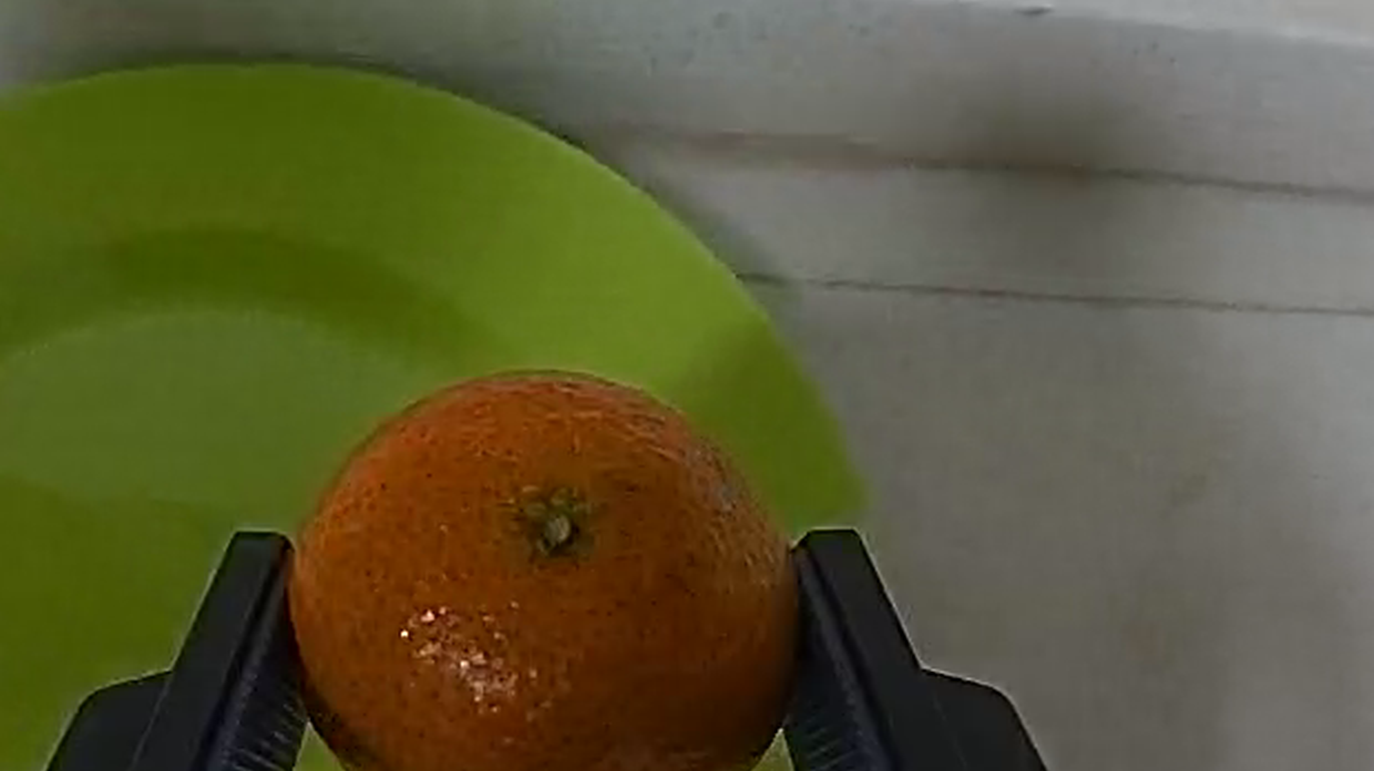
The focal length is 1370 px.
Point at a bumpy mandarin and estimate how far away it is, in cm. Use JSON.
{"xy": [541, 617], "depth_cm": 9.5}
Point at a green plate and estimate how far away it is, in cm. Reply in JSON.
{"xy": [78, 406], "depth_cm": 22.4}
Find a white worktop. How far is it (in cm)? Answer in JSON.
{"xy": [1297, 448], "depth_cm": 22.0}
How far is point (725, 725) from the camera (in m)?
0.10
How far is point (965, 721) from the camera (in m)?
0.08
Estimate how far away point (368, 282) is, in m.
0.23
